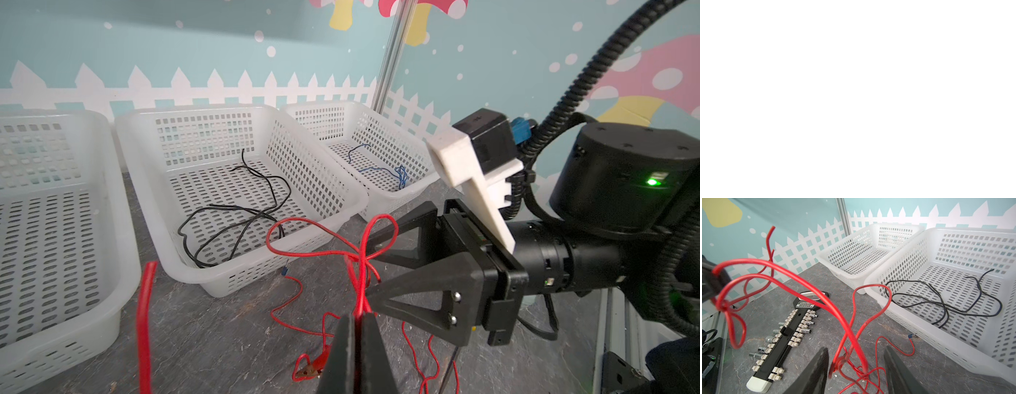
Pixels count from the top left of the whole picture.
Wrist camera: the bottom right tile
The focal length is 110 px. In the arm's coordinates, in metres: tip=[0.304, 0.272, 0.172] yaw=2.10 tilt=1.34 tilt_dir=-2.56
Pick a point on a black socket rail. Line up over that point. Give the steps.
Black socket rail: at (784, 333)
Going straight down, the gripper lands at: (855, 354)
Error right in the image ≈ -0.230 m
Error up in the image ≈ 0.124 m
Image right, in the arm's axes = (cos(yaw), sin(yaw)) = (cos(2.10), sin(2.10)) = (-0.505, 0.863)
Image up, in the arm's axes = (-sin(yaw), cos(yaw)) = (-0.863, -0.505)
Move = error right × image right + error up × image up = -0.230 × (-0.505, 0.863) + 0.124 × (-0.863, -0.505) = (0.009, -0.261) m
Goal = tip + move = (0.304, 0.272) + (0.009, -0.261) = (0.313, 0.011) m
Distance to move = √(0.009² + (-0.261)²) = 0.261 m
Lined up before the move (within 0.02 m)? 0.261 ≥ 0.02, so no
